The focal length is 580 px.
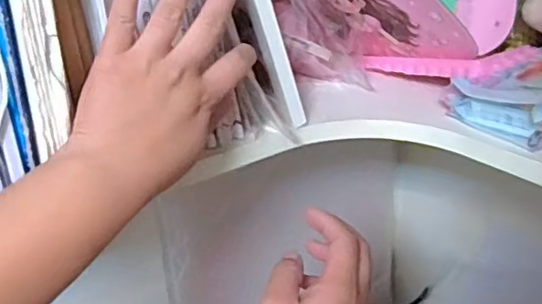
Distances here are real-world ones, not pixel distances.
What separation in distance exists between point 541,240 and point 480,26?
384 mm

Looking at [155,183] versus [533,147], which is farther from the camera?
[533,147]

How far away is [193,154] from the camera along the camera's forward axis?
349 millimetres

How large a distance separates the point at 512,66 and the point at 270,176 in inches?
12.61

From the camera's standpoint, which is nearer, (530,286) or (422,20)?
(422,20)

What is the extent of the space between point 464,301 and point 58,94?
0.701 m

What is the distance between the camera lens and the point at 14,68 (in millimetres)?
308

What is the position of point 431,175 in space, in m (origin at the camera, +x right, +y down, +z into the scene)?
(0.249, 0.036, 0.902)

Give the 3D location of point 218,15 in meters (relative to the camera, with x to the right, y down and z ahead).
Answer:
(-0.032, -0.085, 0.359)

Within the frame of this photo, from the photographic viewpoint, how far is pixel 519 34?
1.874 feet

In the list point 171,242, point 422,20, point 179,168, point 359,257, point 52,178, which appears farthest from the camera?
point 171,242

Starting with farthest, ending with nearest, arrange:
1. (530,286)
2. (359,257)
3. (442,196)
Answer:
1. (442,196)
2. (530,286)
3. (359,257)

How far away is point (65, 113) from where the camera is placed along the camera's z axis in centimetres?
33.1

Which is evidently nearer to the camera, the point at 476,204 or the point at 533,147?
the point at 533,147

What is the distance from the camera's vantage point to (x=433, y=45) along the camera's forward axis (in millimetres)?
522

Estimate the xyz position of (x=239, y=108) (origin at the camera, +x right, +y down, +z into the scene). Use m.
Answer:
(-0.025, -0.034, 0.453)

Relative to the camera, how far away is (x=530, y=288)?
0.792 meters

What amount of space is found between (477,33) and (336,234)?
0.880 feet

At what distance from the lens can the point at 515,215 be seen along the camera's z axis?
32.12 inches

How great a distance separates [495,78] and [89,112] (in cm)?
32.8

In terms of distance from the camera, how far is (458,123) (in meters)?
0.479

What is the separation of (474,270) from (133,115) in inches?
26.23

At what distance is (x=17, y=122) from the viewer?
12.51 inches
